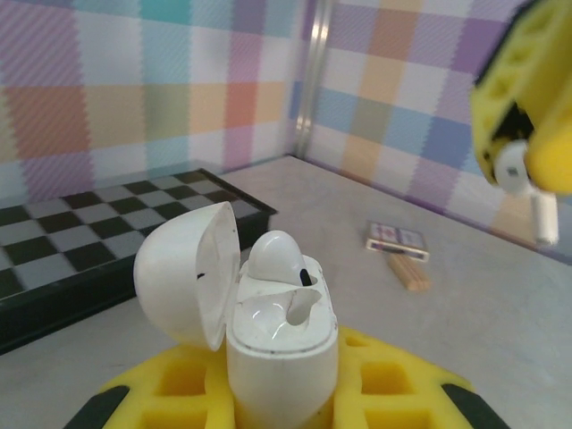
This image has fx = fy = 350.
1. Which way would a fan aimed from the white earbud at (511, 174) at the seated earbud at (277, 259) push the air, right or left as seen by the camera?
left
2. Copying the photo's arrangement of the white earbud at (511, 174) and the seated earbud at (277, 259) onto a shelf, which side would the white earbud at (511, 174) occupy, left or right?
right
3. Rejecting the object shown lower in the frame, which of the seated earbud at (277, 259) or the white earbud at (511, 174) would be chosen?
the white earbud
